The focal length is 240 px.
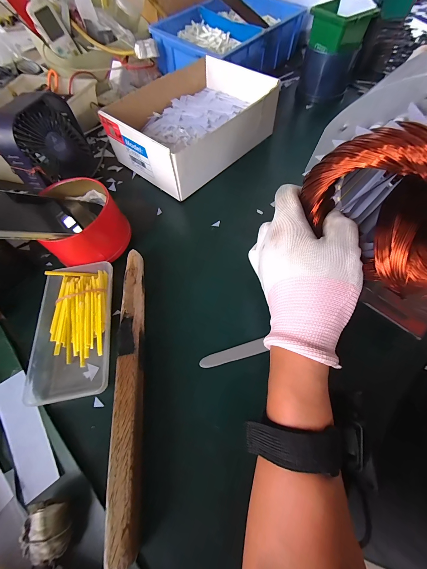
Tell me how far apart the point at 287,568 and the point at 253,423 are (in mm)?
73

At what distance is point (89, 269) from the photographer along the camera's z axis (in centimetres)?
30.4

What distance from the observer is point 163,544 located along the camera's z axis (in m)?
0.191

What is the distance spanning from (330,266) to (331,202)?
81 mm

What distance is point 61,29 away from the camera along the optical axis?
1.584 feet

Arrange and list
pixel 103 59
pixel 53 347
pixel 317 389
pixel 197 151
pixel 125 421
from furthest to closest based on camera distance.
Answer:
pixel 103 59, pixel 197 151, pixel 53 347, pixel 125 421, pixel 317 389

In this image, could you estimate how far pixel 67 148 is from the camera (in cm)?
35.9

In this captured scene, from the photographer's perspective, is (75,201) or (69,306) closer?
(69,306)

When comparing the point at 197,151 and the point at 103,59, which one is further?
the point at 103,59

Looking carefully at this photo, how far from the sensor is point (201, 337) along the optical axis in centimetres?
30.5

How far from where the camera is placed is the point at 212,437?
23.1 cm

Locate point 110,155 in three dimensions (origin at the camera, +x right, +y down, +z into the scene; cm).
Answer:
(-19.2, -23.9, 44.4)

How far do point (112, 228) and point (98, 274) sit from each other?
6.3 centimetres

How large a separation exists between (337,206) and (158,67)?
1.920 feet

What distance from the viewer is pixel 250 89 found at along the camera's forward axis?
41.7 cm

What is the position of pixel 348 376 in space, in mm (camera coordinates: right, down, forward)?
(219, 149, 385)

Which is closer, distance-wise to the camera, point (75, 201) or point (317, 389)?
point (317, 389)

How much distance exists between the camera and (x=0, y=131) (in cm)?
29.4

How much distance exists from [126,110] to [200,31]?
0.336 metres

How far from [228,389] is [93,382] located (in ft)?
0.462

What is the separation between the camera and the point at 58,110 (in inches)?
13.87

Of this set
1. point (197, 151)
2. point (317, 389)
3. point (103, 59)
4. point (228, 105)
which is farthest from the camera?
point (103, 59)

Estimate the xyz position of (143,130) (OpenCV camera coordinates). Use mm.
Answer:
(-122, -268, 415)
